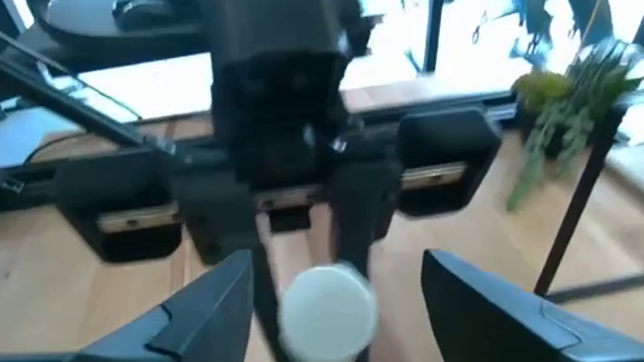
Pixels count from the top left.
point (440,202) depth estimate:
211 millimetres.
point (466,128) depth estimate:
199 millimetres.
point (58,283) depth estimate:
382 millimetres.
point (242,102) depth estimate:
169 millimetres.
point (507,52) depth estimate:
2816 millimetres.
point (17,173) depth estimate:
495 millimetres.
